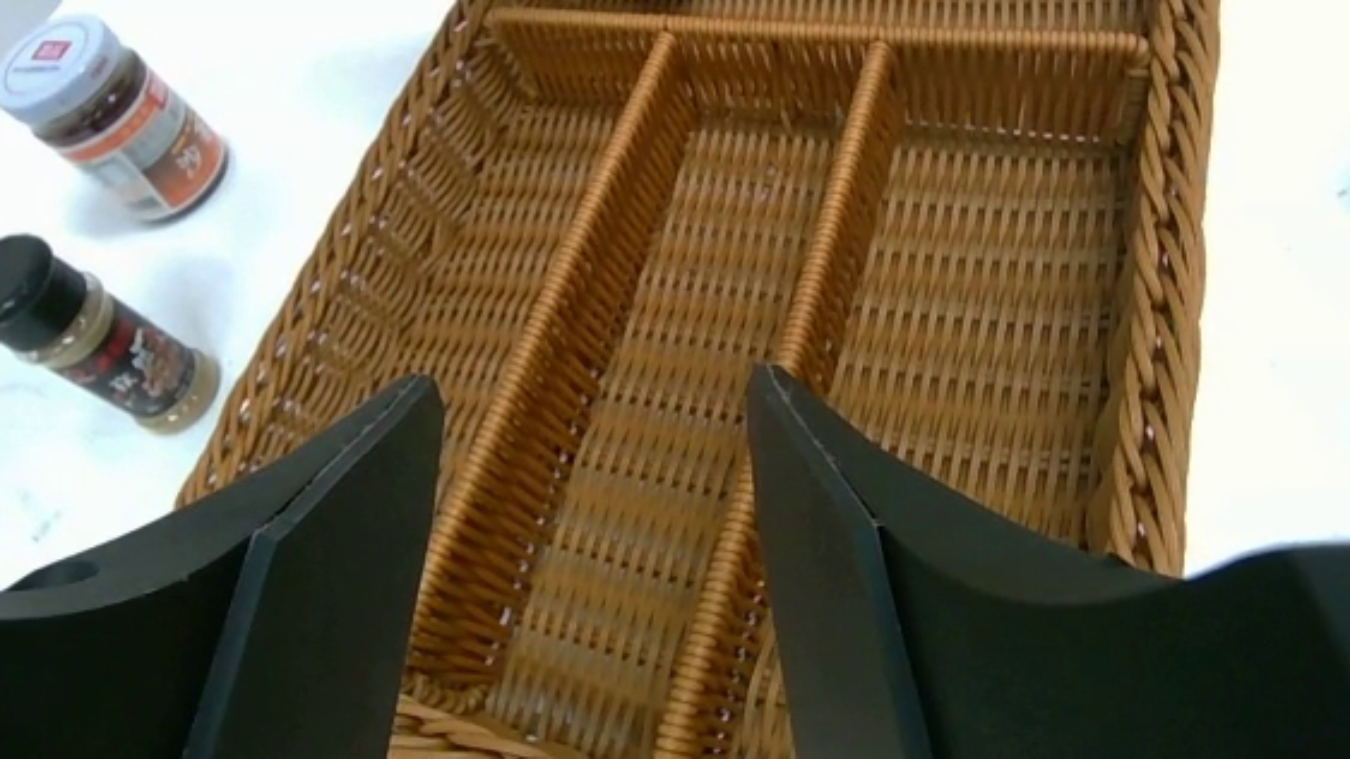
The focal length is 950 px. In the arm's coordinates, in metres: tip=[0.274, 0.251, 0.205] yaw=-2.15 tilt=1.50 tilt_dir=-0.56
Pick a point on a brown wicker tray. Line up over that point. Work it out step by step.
Brown wicker tray: at (894, 159)
Where the gripper would land: (788, 658)
Gap right in the picture ≈ 0.062 m
Gap up in the picture ≈ 0.179 m
Picture right, in the arm's axes = (cos(yaw), sin(yaw)) = (cos(-2.15), sin(-2.15)) = (-0.547, -0.837)
Picture up, in the arm's axes = (-sin(yaw), cos(yaw)) = (0.837, -0.547)
Move = gap right × picture right + gap up × picture up = 0.062 × (-0.547, -0.837) + 0.179 × (0.837, -0.547) = (0.116, -0.150) m
Target = tip + move = (0.274, 0.251) + (0.116, -0.150) = (0.390, 0.101) m
Distance to move = √(0.116² + (-0.150)²) = 0.190 m
Lined up before the move (within 0.02 m)? 0.190 ≥ 0.02, so no
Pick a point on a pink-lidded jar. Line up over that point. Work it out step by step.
Pink-lidded jar: at (73, 82)
Where the gripper would land: (788, 658)
Gap right in the picture ≈ -0.279 m
Gap up in the picture ≈ 0.246 m
Picture right, in the arm's axes = (cos(yaw), sin(yaw)) = (cos(-2.15), sin(-2.15)) = (-0.547, -0.837)
Picture up, in the arm's axes = (-sin(yaw), cos(yaw)) = (0.837, -0.547)
Move = gap right × picture right + gap up × picture up = -0.279 × (-0.547, -0.837) + 0.246 × (0.837, -0.547) = (0.359, 0.099) m
Target = tip + move = (0.274, 0.251) + (0.359, 0.099) = (0.633, 0.350) m
Distance to move = √(0.359² + 0.099²) = 0.372 m
Lined up before the move (within 0.02 m)? 0.372 ≥ 0.02, so no
